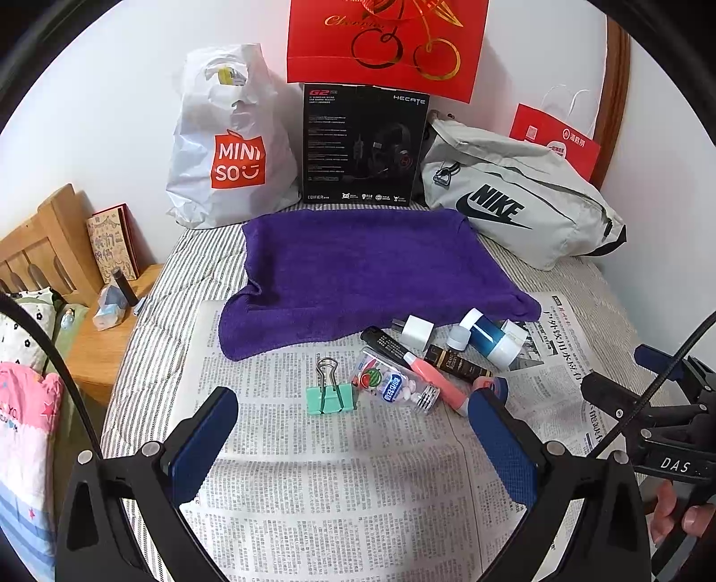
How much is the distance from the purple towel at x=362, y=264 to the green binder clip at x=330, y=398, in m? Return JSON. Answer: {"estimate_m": 0.201}
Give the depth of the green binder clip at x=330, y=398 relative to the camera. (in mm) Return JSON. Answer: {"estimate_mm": 238}
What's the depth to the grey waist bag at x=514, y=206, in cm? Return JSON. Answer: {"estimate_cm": 38.7}
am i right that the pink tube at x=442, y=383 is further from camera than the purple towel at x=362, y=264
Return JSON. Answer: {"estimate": false}
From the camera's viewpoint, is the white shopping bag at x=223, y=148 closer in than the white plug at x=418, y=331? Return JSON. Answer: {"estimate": false}
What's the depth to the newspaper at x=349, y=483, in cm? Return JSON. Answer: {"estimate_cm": 18.9}
